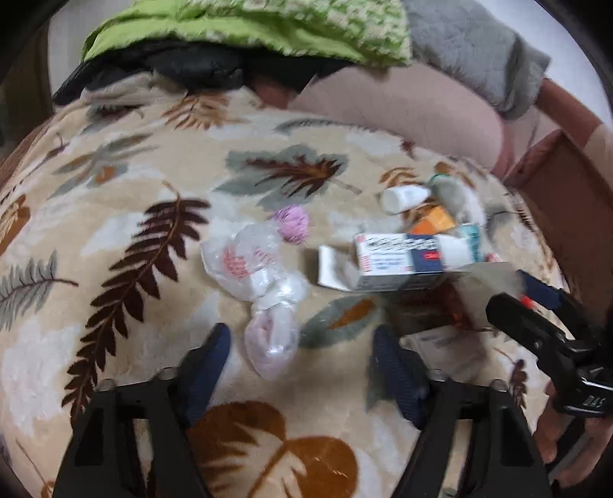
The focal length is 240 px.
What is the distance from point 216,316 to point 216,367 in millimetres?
60

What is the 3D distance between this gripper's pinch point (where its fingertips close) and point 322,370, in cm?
3.9

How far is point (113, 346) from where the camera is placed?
0.368 ft

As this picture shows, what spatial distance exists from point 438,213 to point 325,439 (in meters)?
0.260

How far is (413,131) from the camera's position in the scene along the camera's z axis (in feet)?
1.437

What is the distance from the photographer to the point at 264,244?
13.6 centimetres

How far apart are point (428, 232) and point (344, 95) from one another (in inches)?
14.02

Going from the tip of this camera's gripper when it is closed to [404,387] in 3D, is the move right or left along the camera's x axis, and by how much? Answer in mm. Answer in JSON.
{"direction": "right", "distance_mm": 36}

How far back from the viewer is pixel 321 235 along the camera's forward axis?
0.673 feet

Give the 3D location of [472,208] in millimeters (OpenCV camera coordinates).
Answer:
(220, -73, 239)

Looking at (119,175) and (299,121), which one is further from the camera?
(299,121)

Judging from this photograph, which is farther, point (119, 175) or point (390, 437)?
point (119, 175)

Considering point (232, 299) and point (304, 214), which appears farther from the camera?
point (304, 214)

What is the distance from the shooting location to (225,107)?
12.87 inches

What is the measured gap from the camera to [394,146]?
1.233 ft

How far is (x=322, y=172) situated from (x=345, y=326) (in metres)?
0.183

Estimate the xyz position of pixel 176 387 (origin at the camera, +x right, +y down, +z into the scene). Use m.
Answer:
(-0.045, 0.044, 0.067)

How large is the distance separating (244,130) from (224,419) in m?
0.339

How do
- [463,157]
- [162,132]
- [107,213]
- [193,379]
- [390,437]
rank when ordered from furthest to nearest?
[463,157], [162,132], [107,213], [390,437], [193,379]

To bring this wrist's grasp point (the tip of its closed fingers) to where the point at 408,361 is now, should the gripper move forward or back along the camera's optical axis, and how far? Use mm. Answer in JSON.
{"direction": "back", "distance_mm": 53}

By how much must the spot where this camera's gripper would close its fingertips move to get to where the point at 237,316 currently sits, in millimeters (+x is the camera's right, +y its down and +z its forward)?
(-43, 0, 19)

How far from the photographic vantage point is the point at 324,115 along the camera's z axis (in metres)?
0.411

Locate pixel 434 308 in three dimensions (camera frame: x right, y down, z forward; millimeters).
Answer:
(124, 42, 193)

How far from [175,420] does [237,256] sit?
0.097 meters

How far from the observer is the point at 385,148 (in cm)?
35.7

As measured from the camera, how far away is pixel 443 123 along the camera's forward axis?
1.376 feet

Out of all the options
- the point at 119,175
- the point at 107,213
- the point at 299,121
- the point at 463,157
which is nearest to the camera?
the point at 107,213
